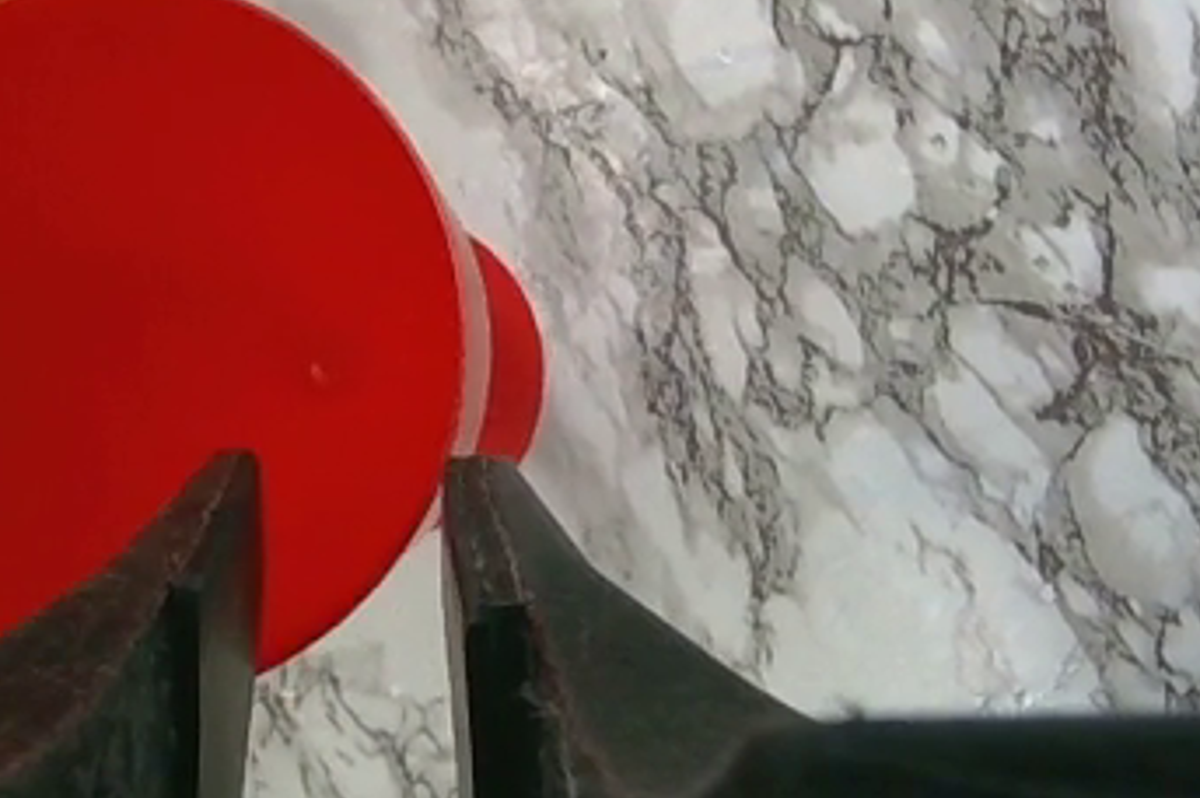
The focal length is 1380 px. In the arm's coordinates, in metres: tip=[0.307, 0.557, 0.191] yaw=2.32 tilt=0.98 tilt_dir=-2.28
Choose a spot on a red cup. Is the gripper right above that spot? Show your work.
Red cup: at (110, 239)
Spot straight below the gripper: (500, 452)
Offset right in the picture: about -0.039 m
Offset up in the picture: about 0.030 m
Picture right, in the arm's axes = (cos(yaw), sin(yaw)) = (cos(2.32), sin(2.32)) = (-0.681, 0.732)
Picture up, in the arm's axes = (-sin(yaw), cos(yaw)) = (-0.732, -0.681)
Move = offset right * picture right + offset up * picture up = -0.039 * (-0.681, 0.732) + 0.030 * (-0.732, -0.681) = (0.005, -0.049) m
Target = tip + move = (0.307, 0.557) + (0.005, -0.049) = (0.312, 0.508) m
Distance to move = sqrt(0.005^2 + (-0.049)^2) = 0.049 m
Lined up (within 0.02 m)? 0.049 >= 0.02, so no
